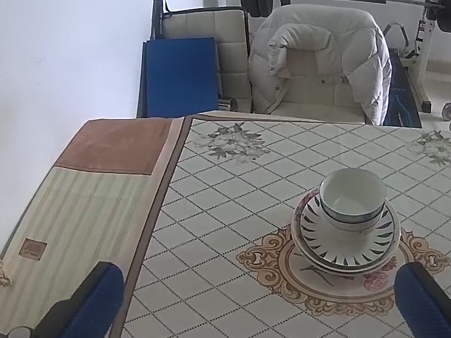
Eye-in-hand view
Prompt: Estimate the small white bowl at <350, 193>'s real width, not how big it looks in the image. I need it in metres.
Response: 0.112 m

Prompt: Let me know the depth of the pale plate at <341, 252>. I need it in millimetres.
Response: 572 mm

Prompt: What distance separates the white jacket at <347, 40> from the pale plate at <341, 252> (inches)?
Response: 36.2 in

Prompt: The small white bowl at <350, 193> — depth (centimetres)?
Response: 57.6 cm

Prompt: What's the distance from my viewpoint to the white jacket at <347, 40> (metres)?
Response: 1.199 m

